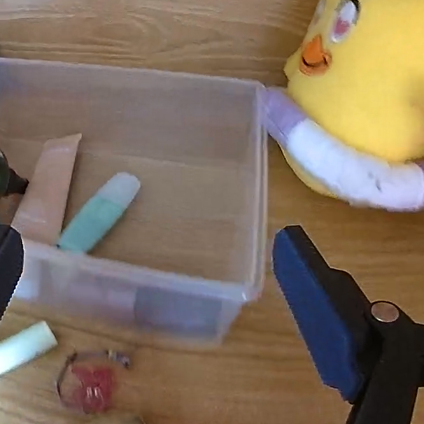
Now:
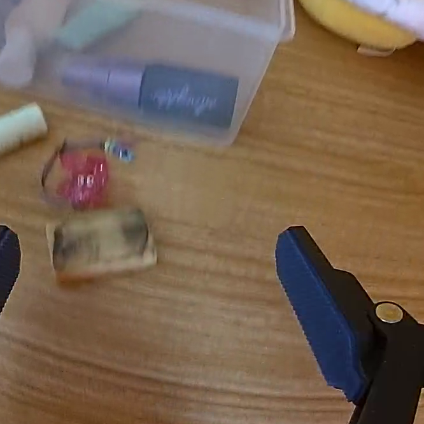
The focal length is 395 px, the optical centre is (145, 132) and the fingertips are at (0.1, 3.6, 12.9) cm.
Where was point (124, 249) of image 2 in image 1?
out of view
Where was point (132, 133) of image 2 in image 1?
[132, 341]
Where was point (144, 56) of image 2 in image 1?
[135, 277]
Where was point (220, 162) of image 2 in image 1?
[210, 360]
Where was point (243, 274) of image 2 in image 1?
out of view
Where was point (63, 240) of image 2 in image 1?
out of view
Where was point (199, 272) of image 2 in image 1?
out of view
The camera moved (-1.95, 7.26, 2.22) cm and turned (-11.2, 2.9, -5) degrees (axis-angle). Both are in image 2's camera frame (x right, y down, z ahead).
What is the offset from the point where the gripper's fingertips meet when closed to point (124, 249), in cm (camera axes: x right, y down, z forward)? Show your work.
Same point in image 1: out of view, so can't triangulate
Estimated depth ≈ 14.2 cm
Right of the camera ≈ -0.8 cm
Down from the camera ≈ 4.4 cm
Offset = (right, down, depth) - fingertips = (-0.8, 4.4, 14.2) - (0.1, 3.6, 12.9) = (-0.9, 0.8, 1.3) cm
Would closing now pinch that exact spot? maybe
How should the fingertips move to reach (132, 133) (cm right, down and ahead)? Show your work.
Same point in image 1: (132, 341)
Lens distortion: too large to triangulate
Estimated depth ≈ 19.3 cm
Right of the camera = (x - centre x) · depth / focal length = (132 - 145) · 19.3 / 395 = -0.6 cm
Down from the camera = (y - centre y) · depth / focal length = (133 - 132) · 19.3 / 395 = 0.0 cm
Offset = (right, down, depth) - fingertips = (-0.6, 0.0, 19.3) - (0.1, 3.6, 12.9) = (-0.7, -3.6, 6.4) cm
Would closing now pinch that exact spot? no
